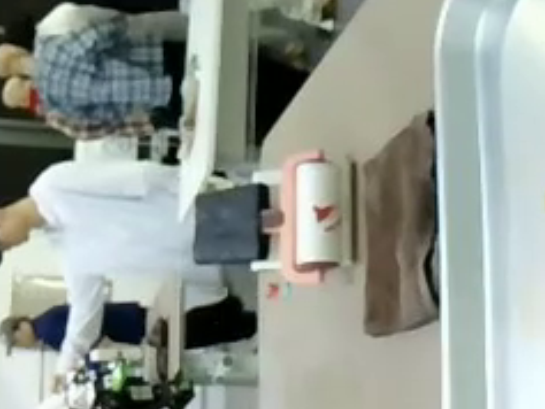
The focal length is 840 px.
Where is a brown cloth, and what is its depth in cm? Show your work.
Position in the image: (403, 297)
Edge pixels: (398, 134), (401, 332)
Span in the image = √((401 - 398)² + (332 - 134)²) = 198 px
Physical span ≈ 16.4 cm
Distance from the camera = focal length × physical span / span in the image = 840 × 16.4 / 198 = 69.6 cm
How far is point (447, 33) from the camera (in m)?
0.59
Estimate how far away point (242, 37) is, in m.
2.16
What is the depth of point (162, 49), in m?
4.25
